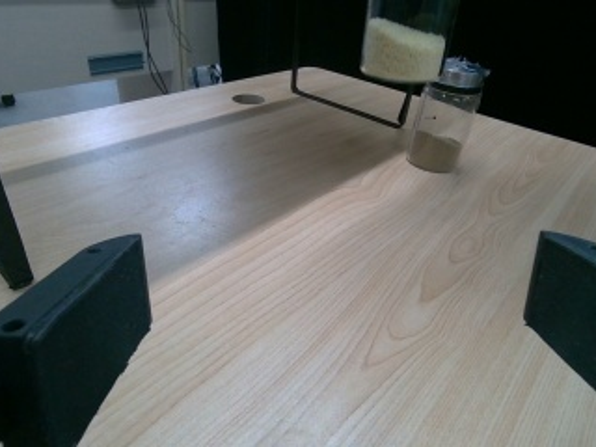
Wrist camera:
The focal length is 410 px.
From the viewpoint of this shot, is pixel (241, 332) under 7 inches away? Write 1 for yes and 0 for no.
0
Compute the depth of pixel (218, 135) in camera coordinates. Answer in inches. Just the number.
22.1
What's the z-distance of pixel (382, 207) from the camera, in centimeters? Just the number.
42.8
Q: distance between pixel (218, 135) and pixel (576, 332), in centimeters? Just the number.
52.4
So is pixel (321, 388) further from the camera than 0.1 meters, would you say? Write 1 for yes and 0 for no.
1
